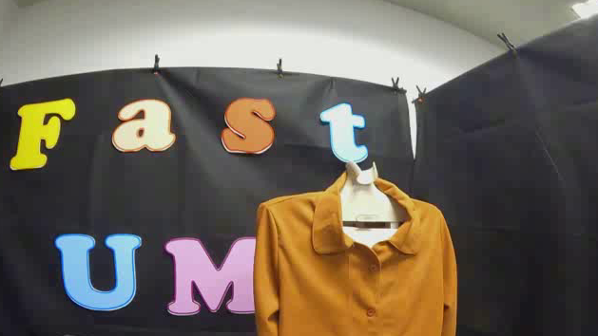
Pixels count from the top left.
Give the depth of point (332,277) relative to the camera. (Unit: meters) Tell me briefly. 0.532 m, roughly.
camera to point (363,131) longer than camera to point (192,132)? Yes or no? yes
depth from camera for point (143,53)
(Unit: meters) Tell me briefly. Maybe 1.119 m.
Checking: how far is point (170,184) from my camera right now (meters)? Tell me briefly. About 1.000 m.
